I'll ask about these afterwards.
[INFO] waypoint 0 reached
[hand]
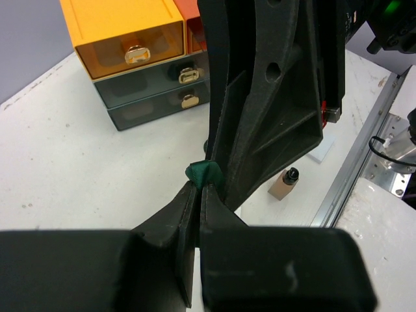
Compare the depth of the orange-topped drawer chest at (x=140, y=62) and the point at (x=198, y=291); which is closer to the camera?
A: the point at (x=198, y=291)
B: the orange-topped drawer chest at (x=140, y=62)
A
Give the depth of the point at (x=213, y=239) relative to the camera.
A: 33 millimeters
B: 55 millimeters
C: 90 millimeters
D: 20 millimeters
A
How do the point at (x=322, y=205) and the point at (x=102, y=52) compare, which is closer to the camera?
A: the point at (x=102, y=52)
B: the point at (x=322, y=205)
A
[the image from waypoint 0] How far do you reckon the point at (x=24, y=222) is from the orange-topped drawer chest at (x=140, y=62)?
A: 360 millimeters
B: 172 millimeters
A
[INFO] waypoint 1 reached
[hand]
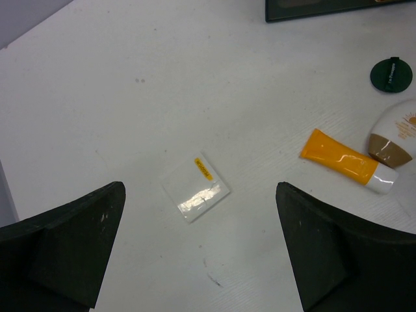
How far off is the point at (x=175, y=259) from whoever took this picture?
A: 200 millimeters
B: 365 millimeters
B
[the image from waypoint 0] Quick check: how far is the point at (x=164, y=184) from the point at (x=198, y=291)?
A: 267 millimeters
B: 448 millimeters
B
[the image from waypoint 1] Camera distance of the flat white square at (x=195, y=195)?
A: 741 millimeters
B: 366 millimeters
B
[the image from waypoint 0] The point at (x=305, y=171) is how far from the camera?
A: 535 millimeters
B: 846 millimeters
A
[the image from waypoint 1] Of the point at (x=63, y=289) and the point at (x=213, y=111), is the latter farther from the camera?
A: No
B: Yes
B
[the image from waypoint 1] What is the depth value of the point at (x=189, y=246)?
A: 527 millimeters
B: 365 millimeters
B
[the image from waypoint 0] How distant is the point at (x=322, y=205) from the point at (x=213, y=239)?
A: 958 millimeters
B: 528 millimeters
B
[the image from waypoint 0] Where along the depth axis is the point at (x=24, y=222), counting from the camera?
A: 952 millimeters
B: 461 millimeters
B
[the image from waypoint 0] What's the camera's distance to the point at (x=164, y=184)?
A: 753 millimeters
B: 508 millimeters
B
